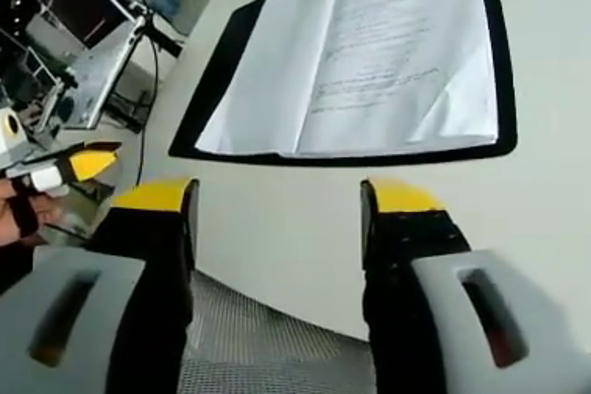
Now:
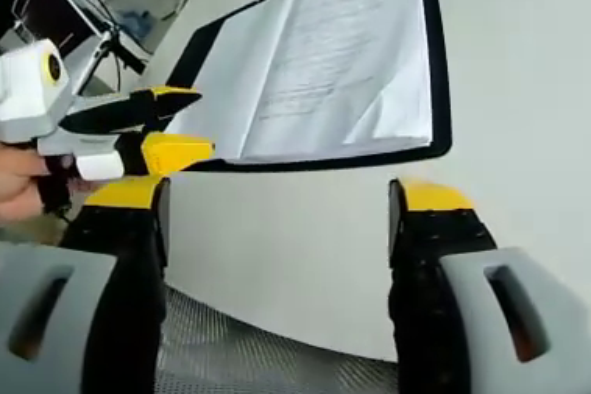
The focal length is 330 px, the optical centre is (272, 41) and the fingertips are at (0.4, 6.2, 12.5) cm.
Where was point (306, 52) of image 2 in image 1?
[360, 38]
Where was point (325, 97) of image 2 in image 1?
[386, 89]
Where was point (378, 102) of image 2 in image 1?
[444, 96]
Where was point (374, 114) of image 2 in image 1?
[441, 110]
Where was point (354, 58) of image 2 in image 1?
[415, 47]
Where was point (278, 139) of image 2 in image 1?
[337, 133]
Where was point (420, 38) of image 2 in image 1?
[481, 26]
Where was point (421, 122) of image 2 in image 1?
[488, 119]
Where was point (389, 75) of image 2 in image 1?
[453, 67]
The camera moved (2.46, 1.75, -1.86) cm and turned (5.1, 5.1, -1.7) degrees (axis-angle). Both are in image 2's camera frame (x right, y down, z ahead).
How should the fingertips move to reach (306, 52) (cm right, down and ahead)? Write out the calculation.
Same point in image 1: (360, 38)
Lens distortion: too large to triangulate
Estimated depth ≈ 36.3 cm
Right of the camera = (x − centre x) × depth ÷ focal length = (306 − 272) × 36.3 ÷ 330 = 3.7 cm
Down from the camera = (y − centre y) × depth ÷ focal length = (52 − 41) × 36.3 ÷ 330 = 1.2 cm
Offset = (right, down, depth) − fingertips = (3.7, 1.2, 36.3) − (0.4, 6.2, 12.5) = (3.3, -5.0, 23.8) cm
Is that point where the fingertips would close? no
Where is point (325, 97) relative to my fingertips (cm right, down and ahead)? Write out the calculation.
Same point in image 1: (386, 89)
Lens distortion: too large to triangulate
Estimated depth ≈ 29.6 cm
Right of the camera = (x − centre x) × depth ÷ focal length = (325 − 272) × 29.6 ÷ 330 = 4.8 cm
Down from the camera = (y − centre y) × depth ÷ focal length = (97 − 41) × 29.6 ÷ 330 = 5.0 cm
Offset = (right, down, depth) − fingertips = (4.8, 5.0, 29.6) − (0.4, 6.2, 12.5) = (4.4, -1.2, 17.1) cm
Is that point where the fingertips would close? no
